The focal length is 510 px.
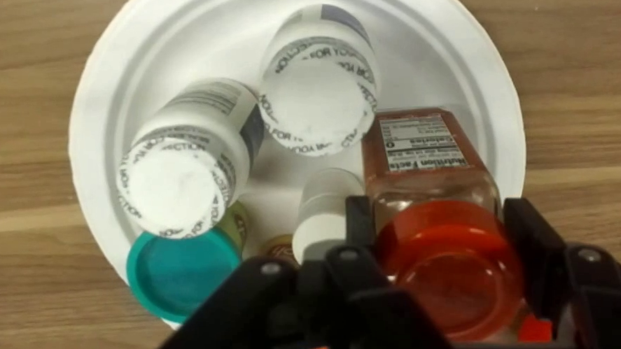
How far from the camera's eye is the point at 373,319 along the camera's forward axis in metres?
0.095

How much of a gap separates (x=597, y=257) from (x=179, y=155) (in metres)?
0.130

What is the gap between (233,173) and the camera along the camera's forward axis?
0.625ft

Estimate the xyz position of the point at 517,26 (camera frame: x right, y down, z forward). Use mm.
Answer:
(99, -71, 238)

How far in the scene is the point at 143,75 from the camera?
24.1 cm

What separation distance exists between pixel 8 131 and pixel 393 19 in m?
0.200

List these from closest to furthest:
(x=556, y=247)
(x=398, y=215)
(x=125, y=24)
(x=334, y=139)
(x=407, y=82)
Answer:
1. (x=556, y=247)
2. (x=398, y=215)
3. (x=334, y=139)
4. (x=125, y=24)
5. (x=407, y=82)

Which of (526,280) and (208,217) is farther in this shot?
(208,217)

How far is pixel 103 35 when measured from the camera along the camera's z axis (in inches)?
8.94

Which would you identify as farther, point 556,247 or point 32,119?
point 32,119

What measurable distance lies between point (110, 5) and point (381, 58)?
0.425 ft

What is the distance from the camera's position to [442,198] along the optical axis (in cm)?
15.8

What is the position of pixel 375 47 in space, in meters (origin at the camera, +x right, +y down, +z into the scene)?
(0.031, -0.060, 0.241)

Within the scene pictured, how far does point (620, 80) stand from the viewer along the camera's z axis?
245 millimetres

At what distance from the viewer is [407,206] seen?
0.158m

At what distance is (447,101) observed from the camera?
0.809 feet

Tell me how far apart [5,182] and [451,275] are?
0.798ft

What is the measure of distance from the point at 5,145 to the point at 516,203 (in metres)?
0.249

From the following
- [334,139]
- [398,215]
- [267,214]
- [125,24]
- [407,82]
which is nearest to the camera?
[398,215]

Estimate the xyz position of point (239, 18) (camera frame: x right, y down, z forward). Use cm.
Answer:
(-3.2, -7.1, 23.5)

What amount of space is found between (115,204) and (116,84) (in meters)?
0.061

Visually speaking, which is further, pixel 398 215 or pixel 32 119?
pixel 32 119

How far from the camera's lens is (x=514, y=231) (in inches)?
6.03
